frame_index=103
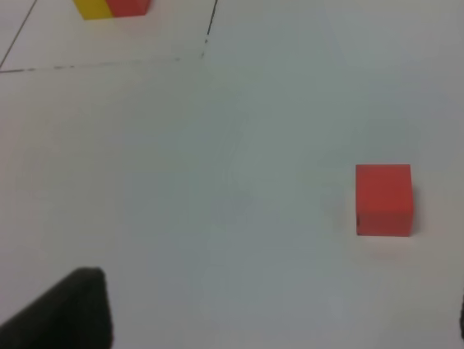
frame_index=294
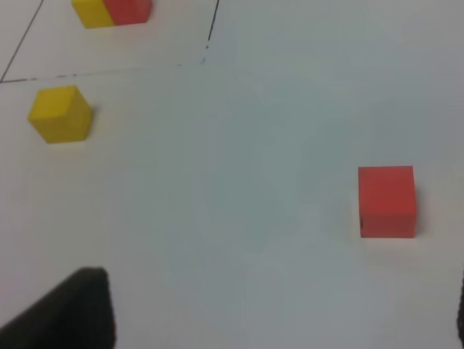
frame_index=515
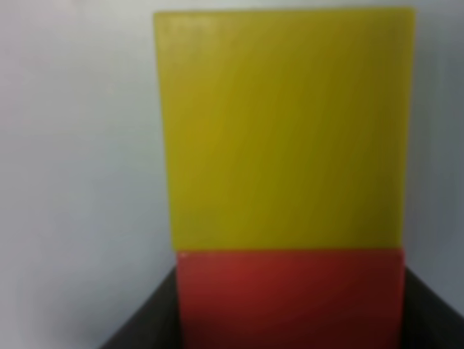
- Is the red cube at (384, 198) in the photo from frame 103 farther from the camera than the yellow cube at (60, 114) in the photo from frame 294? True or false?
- false
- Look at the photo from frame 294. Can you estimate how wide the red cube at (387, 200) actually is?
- ~1.5 inches
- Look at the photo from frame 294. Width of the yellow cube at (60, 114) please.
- ~2.4 inches
